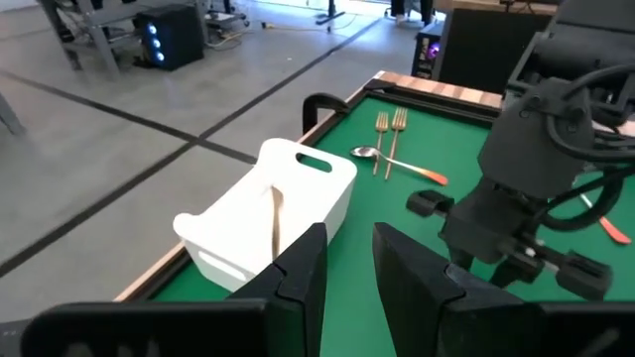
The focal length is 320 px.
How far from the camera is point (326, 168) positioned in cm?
50.4

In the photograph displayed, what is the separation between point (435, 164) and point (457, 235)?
0.984 feet

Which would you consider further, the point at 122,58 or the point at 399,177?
the point at 122,58

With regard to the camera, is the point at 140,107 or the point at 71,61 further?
the point at 71,61

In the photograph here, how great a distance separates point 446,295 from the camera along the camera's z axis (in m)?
0.061

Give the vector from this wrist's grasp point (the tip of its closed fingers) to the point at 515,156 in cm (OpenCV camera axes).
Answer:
(12.2, -3.6, 10.7)

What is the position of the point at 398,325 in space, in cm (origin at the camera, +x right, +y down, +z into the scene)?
(2.0, 3.7, 8.3)

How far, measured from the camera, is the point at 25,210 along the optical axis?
164.4 cm

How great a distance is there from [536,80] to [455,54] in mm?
1734

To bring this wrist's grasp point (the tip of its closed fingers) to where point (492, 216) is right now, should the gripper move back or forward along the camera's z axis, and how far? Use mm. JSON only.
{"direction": "forward", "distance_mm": 148}

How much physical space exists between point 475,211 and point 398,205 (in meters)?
0.209

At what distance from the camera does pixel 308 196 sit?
460 millimetres

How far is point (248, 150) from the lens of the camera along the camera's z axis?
206.9cm

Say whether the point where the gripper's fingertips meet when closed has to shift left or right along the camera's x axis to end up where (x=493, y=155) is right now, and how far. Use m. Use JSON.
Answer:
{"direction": "right", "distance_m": 0.111}

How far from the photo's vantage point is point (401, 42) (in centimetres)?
375.1

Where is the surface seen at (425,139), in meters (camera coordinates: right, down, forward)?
(0.198, -0.081, 0.610)

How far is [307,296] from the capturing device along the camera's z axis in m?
0.062

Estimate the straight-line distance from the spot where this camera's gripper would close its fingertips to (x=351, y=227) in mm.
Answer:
334

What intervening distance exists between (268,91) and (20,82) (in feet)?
7.344

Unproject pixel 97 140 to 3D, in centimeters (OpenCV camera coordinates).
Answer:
(-151.6, -28.2, 216.6)

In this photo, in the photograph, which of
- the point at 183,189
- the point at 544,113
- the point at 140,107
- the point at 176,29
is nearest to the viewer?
the point at 544,113

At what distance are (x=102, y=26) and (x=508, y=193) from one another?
11.337 ft

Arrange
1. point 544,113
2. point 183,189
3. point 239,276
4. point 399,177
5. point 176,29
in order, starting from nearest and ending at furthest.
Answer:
point 544,113
point 239,276
point 399,177
point 183,189
point 176,29

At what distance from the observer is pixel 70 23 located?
301.7cm

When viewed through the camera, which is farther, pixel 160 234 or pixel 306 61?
pixel 306 61

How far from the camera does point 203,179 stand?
183.3 centimetres

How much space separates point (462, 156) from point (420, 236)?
0.726ft
